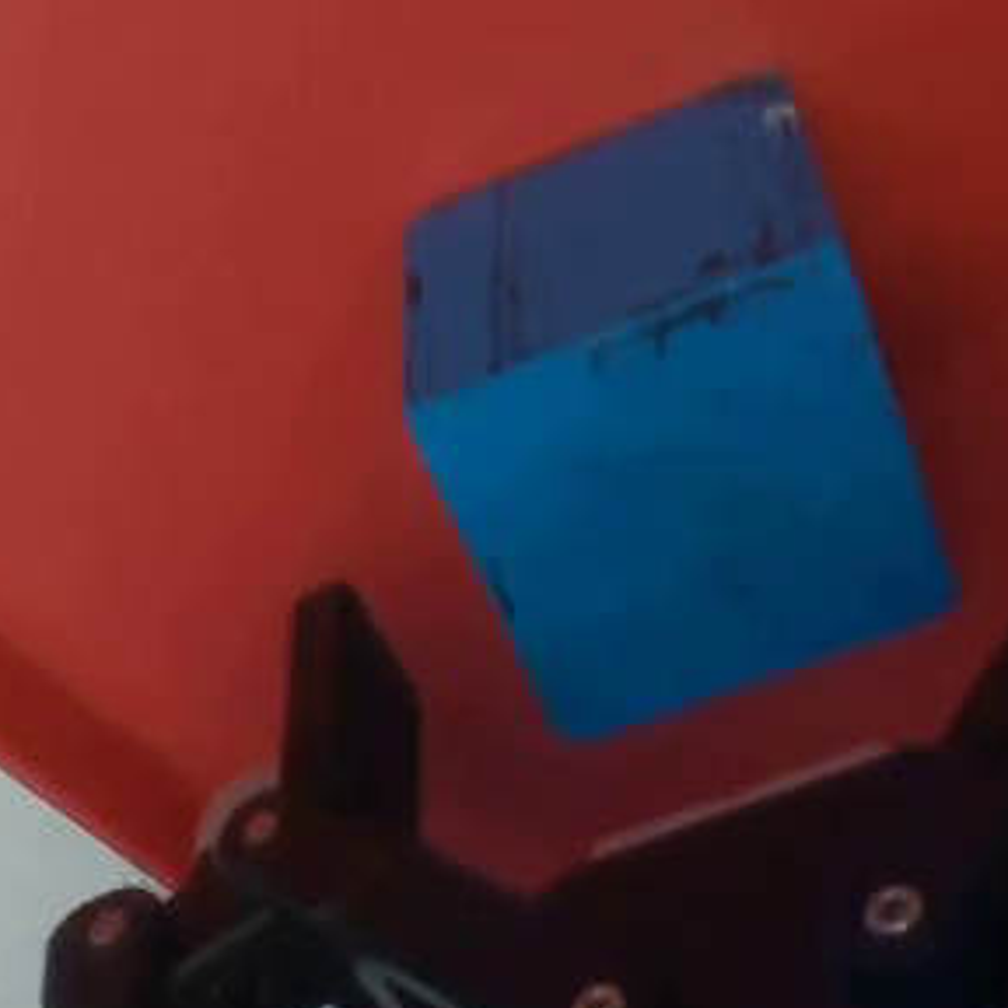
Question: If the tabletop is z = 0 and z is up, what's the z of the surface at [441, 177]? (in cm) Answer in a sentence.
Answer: Its height is 0.0 cm.

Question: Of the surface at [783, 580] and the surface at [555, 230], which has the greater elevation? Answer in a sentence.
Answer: It's the surface at [783, 580].

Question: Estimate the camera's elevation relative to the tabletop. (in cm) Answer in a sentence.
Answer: It's 25.5 cm up.

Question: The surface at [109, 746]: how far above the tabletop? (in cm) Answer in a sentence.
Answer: Its height is 0.0 cm.

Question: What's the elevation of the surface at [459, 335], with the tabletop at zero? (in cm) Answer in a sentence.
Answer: It's 3.9 cm up.

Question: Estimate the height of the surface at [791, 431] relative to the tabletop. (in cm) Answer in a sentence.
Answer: It's 5.2 cm up.

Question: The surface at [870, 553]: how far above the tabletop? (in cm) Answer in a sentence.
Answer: Its height is 5.3 cm.

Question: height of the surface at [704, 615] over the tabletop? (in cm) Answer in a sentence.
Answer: It's 5.2 cm up.

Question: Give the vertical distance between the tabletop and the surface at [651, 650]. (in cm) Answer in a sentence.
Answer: Its height is 5.2 cm.

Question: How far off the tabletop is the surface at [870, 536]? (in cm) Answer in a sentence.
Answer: Its height is 5.3 cm.

